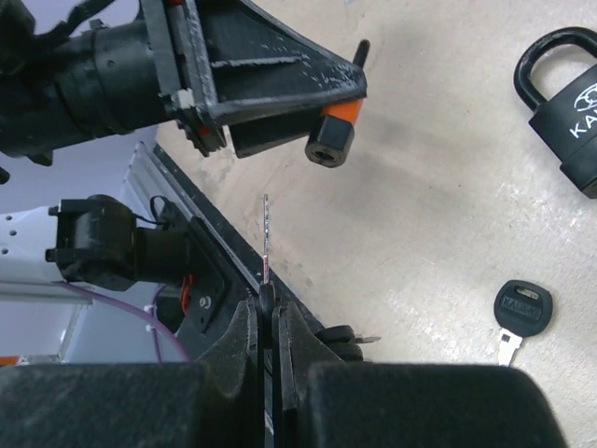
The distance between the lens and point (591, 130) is 19.0 centimeters.
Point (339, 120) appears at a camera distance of 21.4 centimeters.
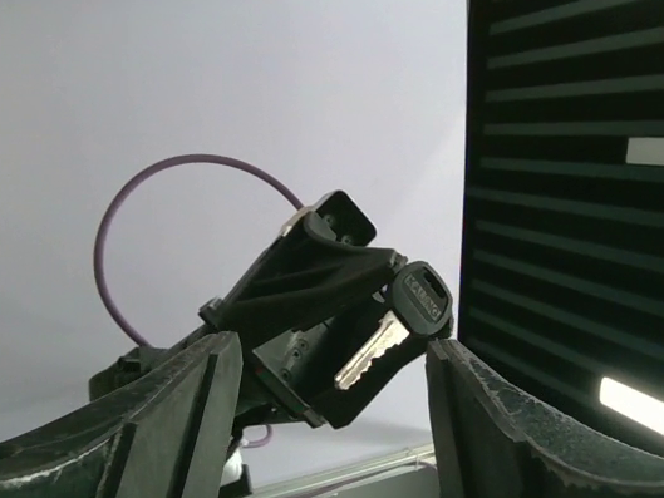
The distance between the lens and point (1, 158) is 69.2 centimeters.
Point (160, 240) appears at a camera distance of 77.6 centimeters.
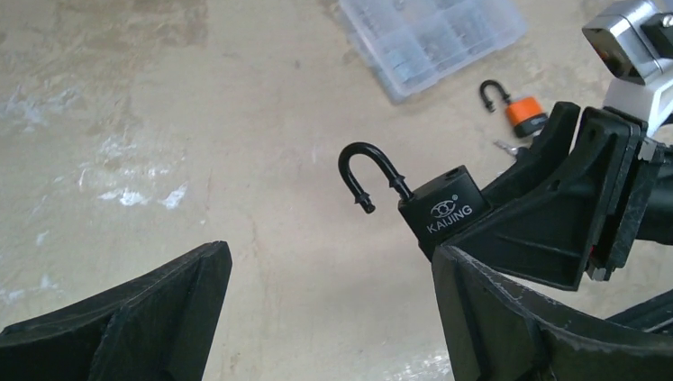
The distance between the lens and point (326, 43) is 44.2 centimeters.
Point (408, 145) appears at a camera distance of 43.4 centimeters.
